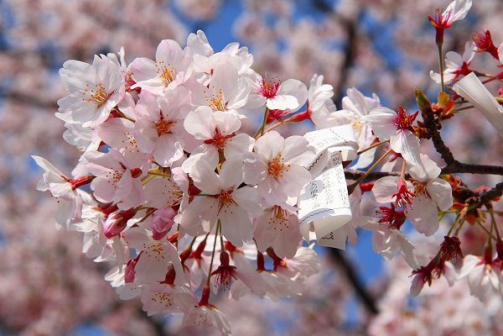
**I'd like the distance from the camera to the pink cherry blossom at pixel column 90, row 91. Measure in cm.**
Approximately 38.2 cm.

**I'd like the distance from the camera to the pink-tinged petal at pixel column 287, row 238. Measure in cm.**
Approximately 36.2 cm.

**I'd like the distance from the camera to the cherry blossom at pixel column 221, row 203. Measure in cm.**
Approximately 35.3 cm.

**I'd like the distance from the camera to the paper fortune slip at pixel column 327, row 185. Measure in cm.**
Approximately 35.3 cm.

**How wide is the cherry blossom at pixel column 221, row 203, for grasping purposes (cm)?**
Approximately 3.7 cm.

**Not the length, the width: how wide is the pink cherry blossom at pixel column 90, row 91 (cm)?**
Approximately 3.5 cm.

